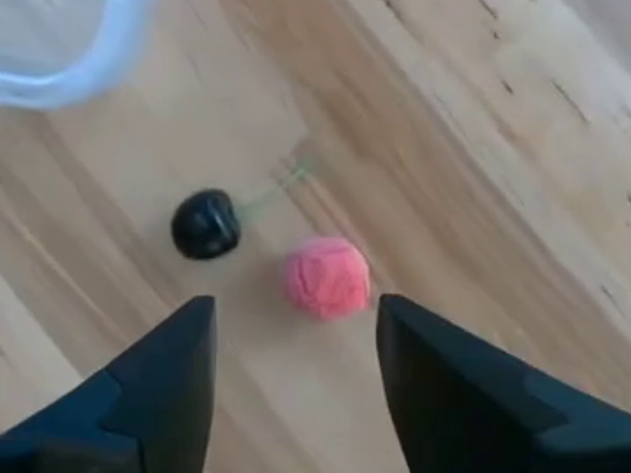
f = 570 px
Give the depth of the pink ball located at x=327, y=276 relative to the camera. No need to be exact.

Approximately 20 centimeters

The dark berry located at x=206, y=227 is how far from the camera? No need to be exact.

Approximately 20 centimeters

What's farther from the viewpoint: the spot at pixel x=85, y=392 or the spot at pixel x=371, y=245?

The spot at pixel x=371, y=245

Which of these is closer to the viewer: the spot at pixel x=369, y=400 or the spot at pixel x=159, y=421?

The spot at pixel x=159, y=421

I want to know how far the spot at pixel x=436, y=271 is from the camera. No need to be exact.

Approximately 21 centimeters

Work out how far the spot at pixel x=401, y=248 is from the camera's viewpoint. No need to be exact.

Approximately 21 centimeters

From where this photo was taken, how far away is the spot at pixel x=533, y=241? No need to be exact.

Approximately 21 centimeters

